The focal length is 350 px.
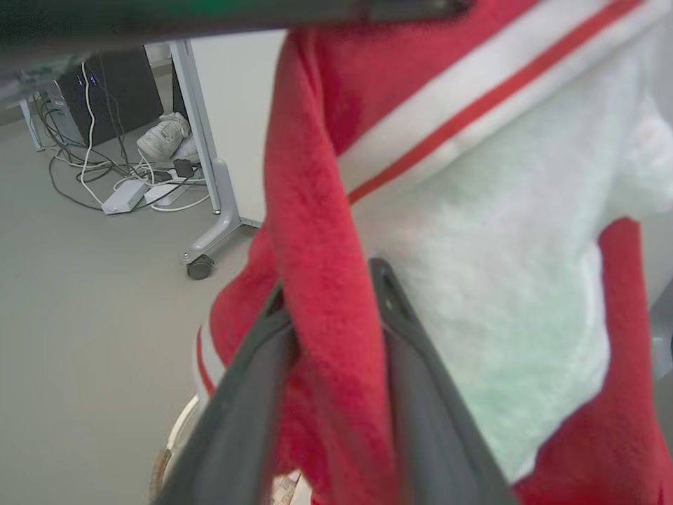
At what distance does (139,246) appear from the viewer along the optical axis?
962 mm

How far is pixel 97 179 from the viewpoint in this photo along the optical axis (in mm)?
1291

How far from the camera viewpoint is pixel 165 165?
1249 millimetres

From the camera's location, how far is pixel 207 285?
0.830 meters

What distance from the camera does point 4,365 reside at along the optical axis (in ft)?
2.172

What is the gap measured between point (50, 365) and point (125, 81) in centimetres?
133.3

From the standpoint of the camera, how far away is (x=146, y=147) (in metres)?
1.183

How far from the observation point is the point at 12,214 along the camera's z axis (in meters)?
1.114

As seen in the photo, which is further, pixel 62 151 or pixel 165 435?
pixel 62 151

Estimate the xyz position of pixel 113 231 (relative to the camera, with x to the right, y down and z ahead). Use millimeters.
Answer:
(-666, -64, 1021)

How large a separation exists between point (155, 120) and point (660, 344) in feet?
6.524

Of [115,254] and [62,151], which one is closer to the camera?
[115,254]

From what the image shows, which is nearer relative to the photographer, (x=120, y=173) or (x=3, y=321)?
(x=3, y=321)

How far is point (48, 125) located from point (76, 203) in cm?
66.8

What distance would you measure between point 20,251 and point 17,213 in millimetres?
269

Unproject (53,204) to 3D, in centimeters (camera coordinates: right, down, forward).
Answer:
(-97.2, -16.5, 115.9)

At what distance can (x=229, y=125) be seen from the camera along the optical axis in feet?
2.487

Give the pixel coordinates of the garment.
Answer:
(489, 266)
